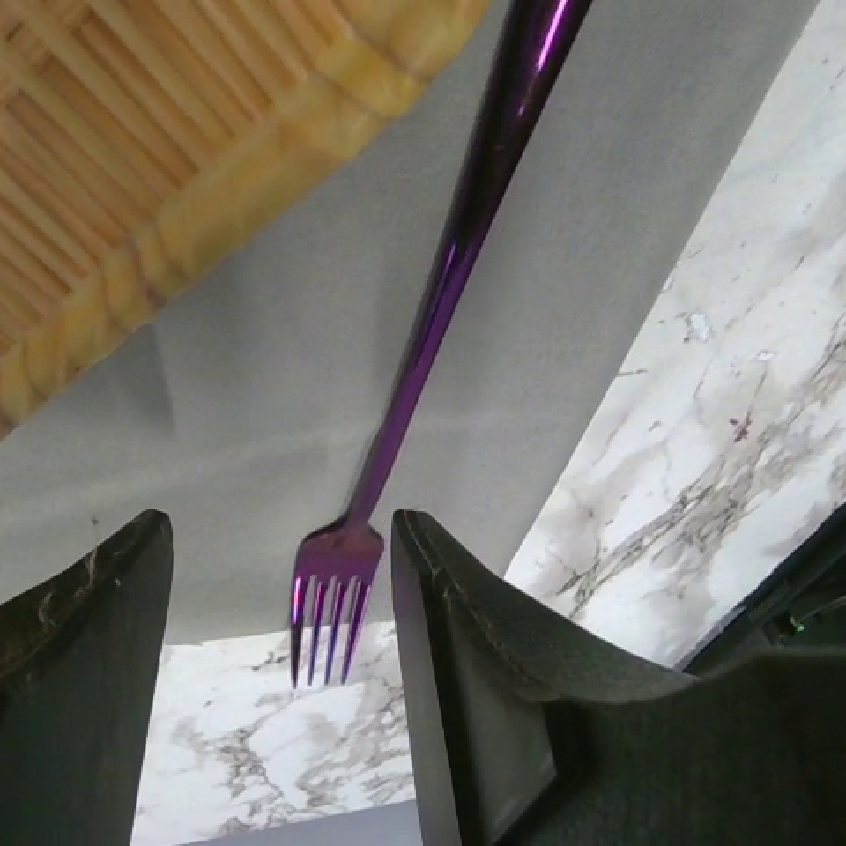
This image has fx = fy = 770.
In the camera image, is it false that the handle at 510,115 isn't on the fork at 339,554's right? Yes.
Looking from the camera, on which side of the fork at 339,554 would you fail to find the handle at 510,115, right or left? Left.
Plotting raw top-origin pixel (x, y) centers on a standard y-up chart, which point sits nearer the chart's top, the fork at 339,554 or the handle at 510,115? The fork.
Reading the image from its top edge downward, does the fork at 339,554 come after the handle at 510,115? Yes.
